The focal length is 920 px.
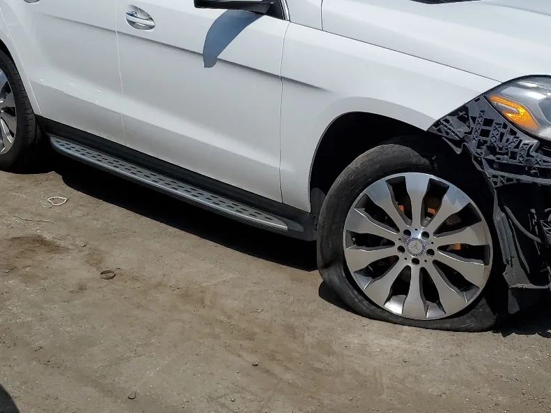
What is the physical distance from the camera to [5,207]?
539 cm

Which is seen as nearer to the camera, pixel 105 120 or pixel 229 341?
pixel 229 341

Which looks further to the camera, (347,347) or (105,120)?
(105,120)

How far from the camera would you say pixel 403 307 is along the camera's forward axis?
3.77m

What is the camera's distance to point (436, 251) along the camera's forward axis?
3574mm

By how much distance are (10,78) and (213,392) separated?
2907mm

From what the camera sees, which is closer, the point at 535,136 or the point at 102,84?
the point at 535,136

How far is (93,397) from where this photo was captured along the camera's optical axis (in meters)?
3.38

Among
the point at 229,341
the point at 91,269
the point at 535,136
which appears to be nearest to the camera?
the point at 535,136

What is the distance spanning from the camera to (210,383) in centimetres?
345

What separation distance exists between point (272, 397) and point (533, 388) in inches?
37.2

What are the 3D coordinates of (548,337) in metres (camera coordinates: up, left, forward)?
(-0.54, -1.11, 3.73)

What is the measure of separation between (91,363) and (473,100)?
174 cm

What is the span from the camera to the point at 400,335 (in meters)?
3.74

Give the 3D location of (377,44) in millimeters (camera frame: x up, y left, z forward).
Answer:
(635, -401, 3555)

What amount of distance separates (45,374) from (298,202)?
1.22 m

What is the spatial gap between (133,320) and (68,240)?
1069mm

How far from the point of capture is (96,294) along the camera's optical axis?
13.9ft

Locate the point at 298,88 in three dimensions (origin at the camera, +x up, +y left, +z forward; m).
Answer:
(0.49, -0.10, 3.80)

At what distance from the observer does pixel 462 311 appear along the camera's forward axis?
3.64 meters

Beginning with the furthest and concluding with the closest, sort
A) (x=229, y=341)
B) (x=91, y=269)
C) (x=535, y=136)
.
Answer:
(x=91, y=269), (x=229, y=341), (x=535, y=136)

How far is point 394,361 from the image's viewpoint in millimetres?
3550

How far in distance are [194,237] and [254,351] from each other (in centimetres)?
132
